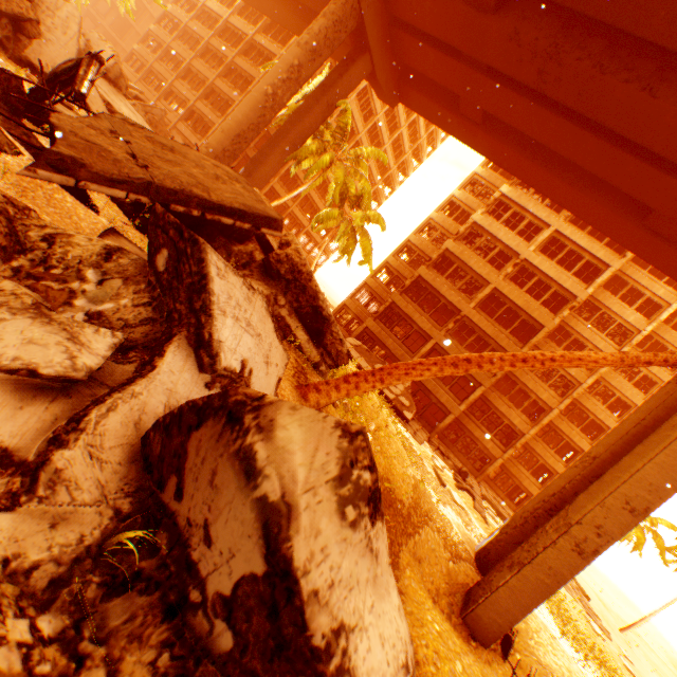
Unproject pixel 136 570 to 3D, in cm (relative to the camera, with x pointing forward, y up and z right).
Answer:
(177, -121, -105)

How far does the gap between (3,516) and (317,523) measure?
1.38 metres

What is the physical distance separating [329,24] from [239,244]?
1708 cm

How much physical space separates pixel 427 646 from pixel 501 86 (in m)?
22.8

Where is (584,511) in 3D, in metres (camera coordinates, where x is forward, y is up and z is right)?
(10.85, -5.54, 7.88)

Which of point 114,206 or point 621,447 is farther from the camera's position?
point 621,447

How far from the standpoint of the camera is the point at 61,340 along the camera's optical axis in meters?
1.95

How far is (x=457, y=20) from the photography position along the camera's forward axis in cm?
1595

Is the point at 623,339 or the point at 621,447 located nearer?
the point at 621,447

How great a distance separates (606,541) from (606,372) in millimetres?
26424

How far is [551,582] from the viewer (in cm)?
1062

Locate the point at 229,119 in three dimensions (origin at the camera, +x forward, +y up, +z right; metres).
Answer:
(18.61, 12.07, -6.02)

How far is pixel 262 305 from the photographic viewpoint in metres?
3.62

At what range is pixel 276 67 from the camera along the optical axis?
18.2m

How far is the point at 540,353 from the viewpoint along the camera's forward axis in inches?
230

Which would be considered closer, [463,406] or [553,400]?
[463,406]

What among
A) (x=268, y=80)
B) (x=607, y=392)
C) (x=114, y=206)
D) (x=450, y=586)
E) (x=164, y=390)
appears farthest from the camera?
(x=607, y=392)

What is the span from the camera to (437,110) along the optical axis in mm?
22156

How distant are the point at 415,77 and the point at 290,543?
28.3 metres

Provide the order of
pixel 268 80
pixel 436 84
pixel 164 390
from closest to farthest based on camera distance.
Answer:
1. pixel 164 390
2. pixel 268 80
3. pixel 436 84

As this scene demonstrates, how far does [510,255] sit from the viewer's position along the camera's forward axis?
26.0m

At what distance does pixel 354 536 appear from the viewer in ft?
5.16

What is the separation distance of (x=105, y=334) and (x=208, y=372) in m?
0.78
